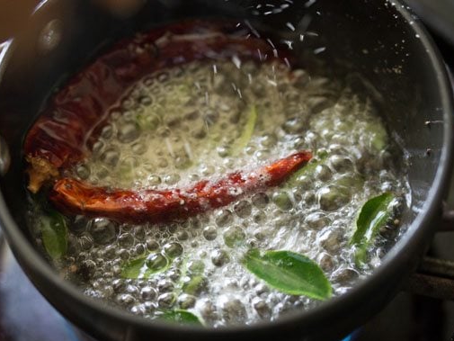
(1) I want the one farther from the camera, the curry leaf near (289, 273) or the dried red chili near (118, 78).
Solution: the dried red chili
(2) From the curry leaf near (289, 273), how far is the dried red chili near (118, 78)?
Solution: about 4 inches
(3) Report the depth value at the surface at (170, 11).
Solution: about 12 inches
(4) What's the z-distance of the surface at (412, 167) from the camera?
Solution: about 11 inches
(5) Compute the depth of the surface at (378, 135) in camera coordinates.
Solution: about 11 inches
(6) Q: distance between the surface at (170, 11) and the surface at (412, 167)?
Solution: about 4 inches
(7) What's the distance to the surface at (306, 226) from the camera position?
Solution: about 11 inches
